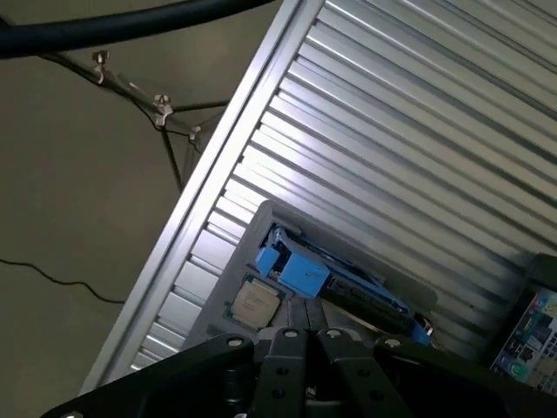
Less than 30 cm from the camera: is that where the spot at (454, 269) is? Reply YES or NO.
NO
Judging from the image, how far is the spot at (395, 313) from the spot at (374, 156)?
0.192 m
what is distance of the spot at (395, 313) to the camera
0.217 m
